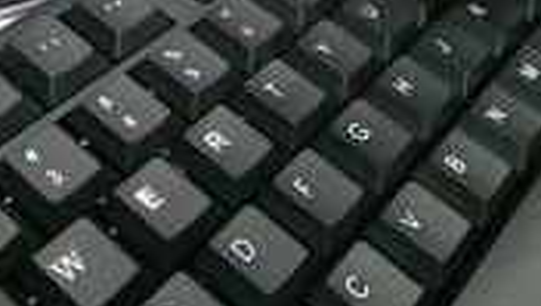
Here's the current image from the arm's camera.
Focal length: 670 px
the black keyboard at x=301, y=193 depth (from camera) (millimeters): 130
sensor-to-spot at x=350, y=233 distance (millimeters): 134
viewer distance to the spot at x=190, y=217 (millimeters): 121
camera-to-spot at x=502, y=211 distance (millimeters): 147
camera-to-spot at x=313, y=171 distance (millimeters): 133
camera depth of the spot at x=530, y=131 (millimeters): 155
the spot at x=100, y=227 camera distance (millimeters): 118
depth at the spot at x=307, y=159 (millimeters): 135
